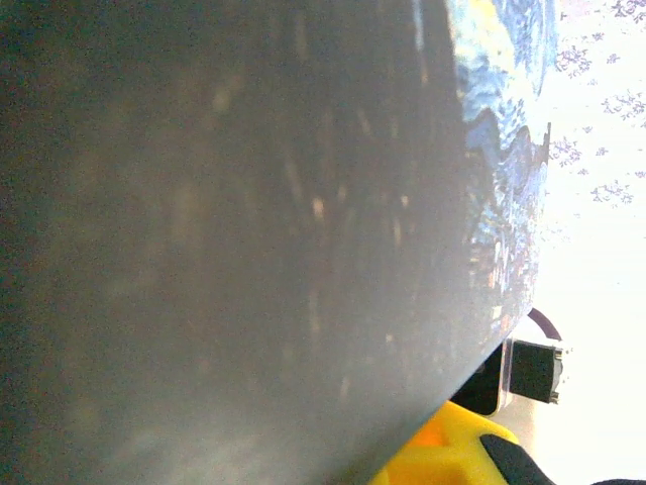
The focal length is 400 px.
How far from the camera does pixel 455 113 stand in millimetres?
71

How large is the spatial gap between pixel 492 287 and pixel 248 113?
0.08 metres

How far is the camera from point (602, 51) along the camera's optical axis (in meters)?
1.24

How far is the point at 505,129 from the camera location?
0.293 feet

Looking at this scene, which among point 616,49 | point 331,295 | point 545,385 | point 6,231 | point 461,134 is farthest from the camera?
point 616,49

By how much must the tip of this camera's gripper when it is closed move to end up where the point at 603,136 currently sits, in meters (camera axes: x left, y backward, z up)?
(-0.903, -1.194, 0.384)

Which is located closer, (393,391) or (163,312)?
(163,312)

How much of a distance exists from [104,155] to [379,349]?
4.4 centimetres

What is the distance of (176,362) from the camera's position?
3.8cm

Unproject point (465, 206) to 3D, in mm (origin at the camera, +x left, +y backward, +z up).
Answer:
(-27, -79, 7)

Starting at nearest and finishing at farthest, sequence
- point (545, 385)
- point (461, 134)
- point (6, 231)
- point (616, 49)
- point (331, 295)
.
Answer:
1. point (6, 231)
2. point (331, 295)
3. point (461, 134)
4. point (545, 385)
5. point (616, 49)

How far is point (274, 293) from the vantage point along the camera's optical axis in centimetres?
4.5

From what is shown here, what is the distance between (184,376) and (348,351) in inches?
0.91

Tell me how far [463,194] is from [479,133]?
1.4 cm

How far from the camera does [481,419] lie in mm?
66

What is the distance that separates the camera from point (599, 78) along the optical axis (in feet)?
4.13

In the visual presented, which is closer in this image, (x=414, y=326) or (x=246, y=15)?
(x=246, y=15)

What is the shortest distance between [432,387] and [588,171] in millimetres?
1536

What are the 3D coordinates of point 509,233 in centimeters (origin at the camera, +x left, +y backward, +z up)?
(-4.6, -9.9, 0.2)

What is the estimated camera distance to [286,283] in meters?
0.05

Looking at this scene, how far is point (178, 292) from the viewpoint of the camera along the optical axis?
0.04 m

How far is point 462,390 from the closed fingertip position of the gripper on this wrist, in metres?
0.11

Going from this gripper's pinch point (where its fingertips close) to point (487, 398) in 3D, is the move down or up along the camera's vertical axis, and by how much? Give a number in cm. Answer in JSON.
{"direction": "down", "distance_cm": 3.3}

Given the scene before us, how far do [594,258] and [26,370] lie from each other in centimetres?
160.7

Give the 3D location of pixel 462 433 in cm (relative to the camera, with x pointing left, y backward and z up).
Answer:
(-2.1, -6.2, -3.0)

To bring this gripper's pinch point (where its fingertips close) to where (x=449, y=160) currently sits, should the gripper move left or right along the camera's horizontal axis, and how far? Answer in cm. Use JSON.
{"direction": "right", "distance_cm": 2.1}
